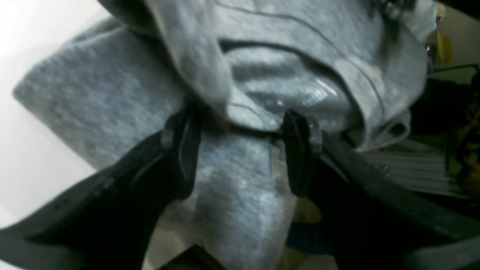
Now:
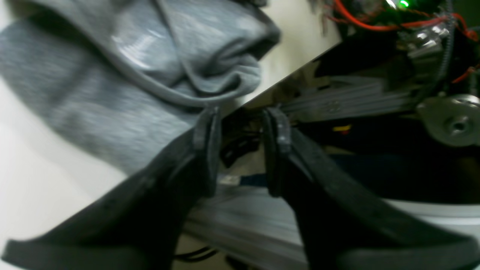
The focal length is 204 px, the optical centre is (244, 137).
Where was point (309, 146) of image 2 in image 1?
on the gripper
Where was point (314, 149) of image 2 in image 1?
on the gripper
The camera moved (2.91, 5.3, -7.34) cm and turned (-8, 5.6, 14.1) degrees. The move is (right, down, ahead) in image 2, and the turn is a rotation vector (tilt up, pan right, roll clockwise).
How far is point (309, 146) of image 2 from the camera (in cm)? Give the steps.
Match in image 1: it moves with the camera, so can't triangulate
Depth by eye ≈ 7.9 cm
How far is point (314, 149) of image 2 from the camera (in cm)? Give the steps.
Match in image 1: it moves with the camera, so can't triangulate
Depth by eye ≈ 7.7 cm
